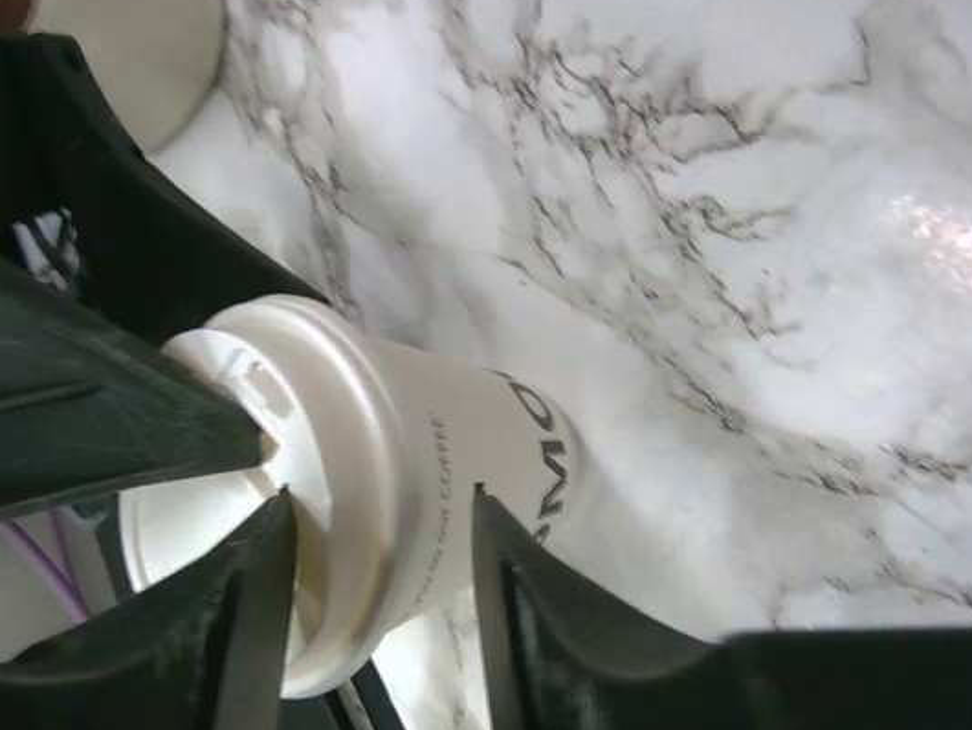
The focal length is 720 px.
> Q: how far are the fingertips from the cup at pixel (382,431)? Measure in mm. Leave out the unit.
18
